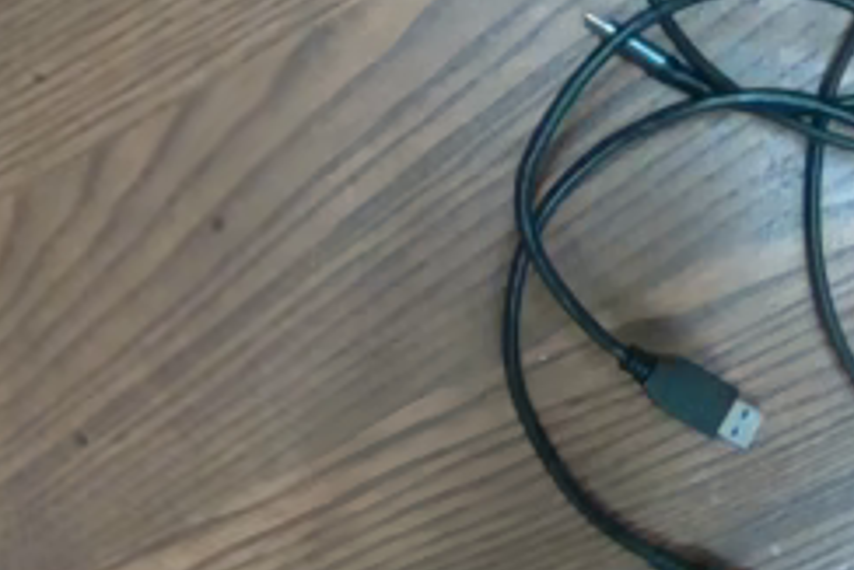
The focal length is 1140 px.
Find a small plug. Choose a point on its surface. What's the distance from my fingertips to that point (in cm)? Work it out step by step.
Where the fingertips would meet: pixel (527, 536), depth ≈ 9.5 cm
Small plug: pixel (694, 396), depth ≈ 32.7 cm
Ahead = object depth - fingertip depth = 32.7 - 9.5 = 23.2 cm
Right of the fingertips ≈ 4.6 cm
Down from the fingertips ≈ 4.2 cm
Distance = sqrt(ahead^2 + right^2 + down^2) = sqrt(23.2^2 + 4.6^2 + 4.2^2) = 24.0 cm
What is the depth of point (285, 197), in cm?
35.9
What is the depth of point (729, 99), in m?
0.34
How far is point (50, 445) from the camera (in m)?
0.37
